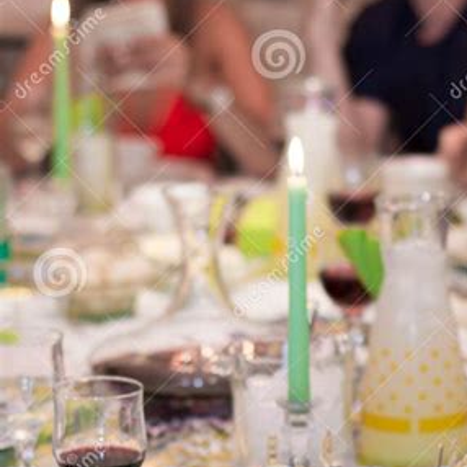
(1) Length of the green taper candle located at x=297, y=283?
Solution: close to 0.24 meters
